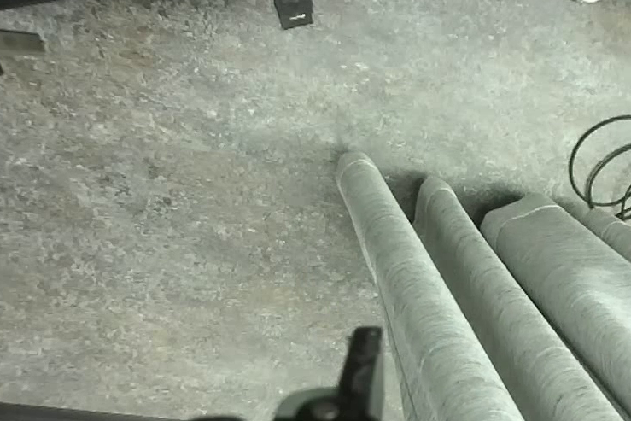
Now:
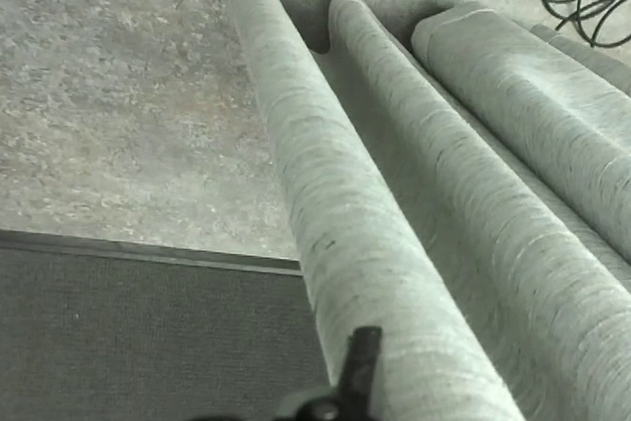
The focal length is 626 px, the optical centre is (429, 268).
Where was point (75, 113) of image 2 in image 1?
[168, 308]
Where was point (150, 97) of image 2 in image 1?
[234, 294]
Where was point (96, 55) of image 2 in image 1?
[191, 259]
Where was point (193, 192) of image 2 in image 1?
[264, 376]
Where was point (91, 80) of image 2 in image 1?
[185, 281]
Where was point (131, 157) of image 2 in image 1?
[212, 345]
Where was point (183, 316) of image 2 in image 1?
out of view
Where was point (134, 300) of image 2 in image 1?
out of view
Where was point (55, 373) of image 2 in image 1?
out of view
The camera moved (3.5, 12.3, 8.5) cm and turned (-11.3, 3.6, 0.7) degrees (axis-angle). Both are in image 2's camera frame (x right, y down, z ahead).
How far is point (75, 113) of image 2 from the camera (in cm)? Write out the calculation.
Match in image 1: (168, 308)
Lens distortion: small
Corrected for the turn = (168, 308) rotated by (11.3, -3.6, -0.7) degrees = (118, 187)
Disparity in y = 187 - 113 = 74 px
Pixels from centre = 187 - 268 = -81 px
Depth = (focal length × move down - pixels from centre × move ahead) / disparity = (626 × 12.3 - (-81) × 8.5) / 74 = (7699.8 - (-688.5)) / 74 = 8388.3 / 74 = 113.4 cm
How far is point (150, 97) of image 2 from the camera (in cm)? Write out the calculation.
Match in image 1: (234, 294)
Lens distortion: small
Corrected for the turn = (234, 294) rotated by (11.3, -3.6, -0.7) degrees = (187, 172)
Disparity in y = 172 - 97 = 75 px
Pixels from centre = 172 - 268 = -96 px
Depth = (focal length × move down - pixels from centre × move ahead) / disparity = (626 × 12.3 - (-96) × 8.5) / 75 = (7699.8 - (-816)) / 75 = 8515.8 / 75 = 113.5 cm
